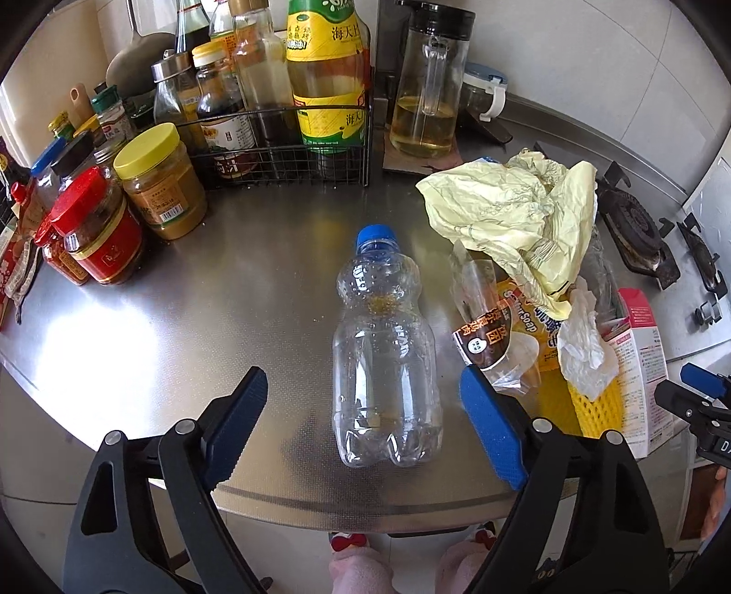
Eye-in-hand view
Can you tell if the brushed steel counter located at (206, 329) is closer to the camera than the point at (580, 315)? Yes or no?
no
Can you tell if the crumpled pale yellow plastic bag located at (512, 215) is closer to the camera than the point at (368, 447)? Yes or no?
no
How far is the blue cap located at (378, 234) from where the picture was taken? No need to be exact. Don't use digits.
one hundred ninety-seven millimetres
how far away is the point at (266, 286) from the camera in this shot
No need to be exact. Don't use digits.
two hundred twenty-three millimetres
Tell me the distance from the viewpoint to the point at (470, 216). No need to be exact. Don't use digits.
two hundred six millimetres
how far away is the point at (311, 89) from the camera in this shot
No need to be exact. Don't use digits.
one hundred ninety-one millimetres
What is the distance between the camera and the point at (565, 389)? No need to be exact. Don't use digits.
one hundred eighty-four millimetres
